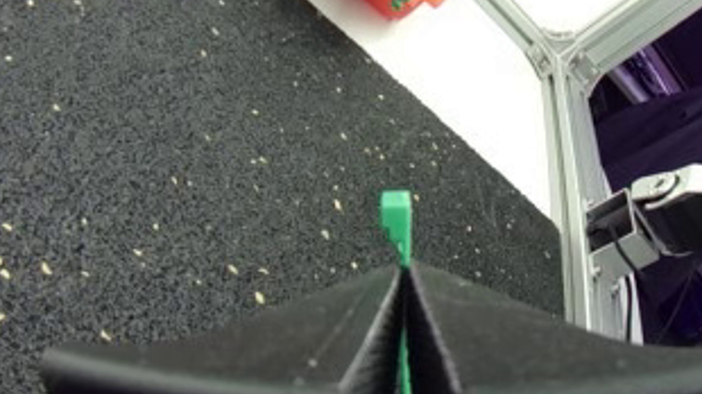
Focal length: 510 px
What depth would a depth sensor at the camera report for the spot at pixel (28, 152)? In cm, please. Return JSON.
=> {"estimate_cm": 20.9}
Which is further off, the spot at pixel (696, 35) or the spot at pixel (170, 304)? Return JSON.
=> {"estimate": "spot at pixel (696, 35)"}
Please give distance of the spot at pixel (170, 304) from the spot at pixel (155, 93). In cm, please. Return JSON.
=> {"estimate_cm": 11.9}
For this image, determine the depth of the spot at pixel (229, 175). In cm, please. Return JSON.
=> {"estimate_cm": 28.5}
